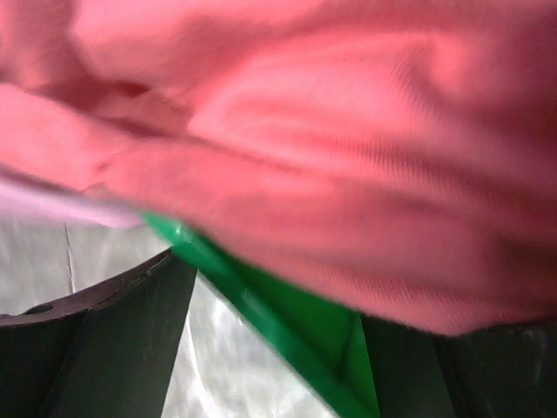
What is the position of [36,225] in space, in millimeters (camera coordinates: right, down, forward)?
(-160, 11, 217)

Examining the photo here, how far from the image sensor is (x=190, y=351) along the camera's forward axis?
200mm

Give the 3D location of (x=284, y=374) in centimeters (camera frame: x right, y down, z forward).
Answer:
(-0.1, 9.2, 18.7)

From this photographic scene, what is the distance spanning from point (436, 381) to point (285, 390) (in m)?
0.14

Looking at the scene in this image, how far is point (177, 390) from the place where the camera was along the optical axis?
206 millimetres

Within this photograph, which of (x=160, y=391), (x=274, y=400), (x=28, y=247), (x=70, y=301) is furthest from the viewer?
(x=28, y=247)

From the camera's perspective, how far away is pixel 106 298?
0.273 ft

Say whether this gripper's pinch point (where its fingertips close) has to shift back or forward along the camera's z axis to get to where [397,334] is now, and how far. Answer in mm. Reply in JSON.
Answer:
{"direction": "back", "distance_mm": 59}

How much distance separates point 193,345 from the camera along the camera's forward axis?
0.20 m

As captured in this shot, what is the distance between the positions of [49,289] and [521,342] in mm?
259

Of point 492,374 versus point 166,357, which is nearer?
point 492,374

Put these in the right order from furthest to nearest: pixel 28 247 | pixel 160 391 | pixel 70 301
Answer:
1. pixel 28 247
2. pixel 160 391
3. pixel 70 301

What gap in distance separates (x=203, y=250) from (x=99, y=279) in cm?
12.8

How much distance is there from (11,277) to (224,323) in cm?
15.6

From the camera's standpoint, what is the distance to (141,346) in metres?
0.09

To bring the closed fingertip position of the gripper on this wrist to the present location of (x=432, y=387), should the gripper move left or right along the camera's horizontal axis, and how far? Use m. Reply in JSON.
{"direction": "right", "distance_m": 0.035}

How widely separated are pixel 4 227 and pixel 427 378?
266 mm

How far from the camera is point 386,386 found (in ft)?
0.33

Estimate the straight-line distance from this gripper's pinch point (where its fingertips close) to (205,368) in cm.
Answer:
10.0

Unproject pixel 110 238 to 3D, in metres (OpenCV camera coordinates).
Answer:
(-0.105, 0.018, 0.204)

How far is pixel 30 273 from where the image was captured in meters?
0.22

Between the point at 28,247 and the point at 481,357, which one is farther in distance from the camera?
the point at 28,247

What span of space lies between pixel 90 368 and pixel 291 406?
14.8 cm

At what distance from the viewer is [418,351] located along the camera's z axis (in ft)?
0.25

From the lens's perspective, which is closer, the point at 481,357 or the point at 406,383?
the point at 481,357

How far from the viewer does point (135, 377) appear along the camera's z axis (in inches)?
3.56

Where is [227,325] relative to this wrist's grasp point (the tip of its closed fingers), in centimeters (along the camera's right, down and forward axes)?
(-2.7, 4.8, 4.3)
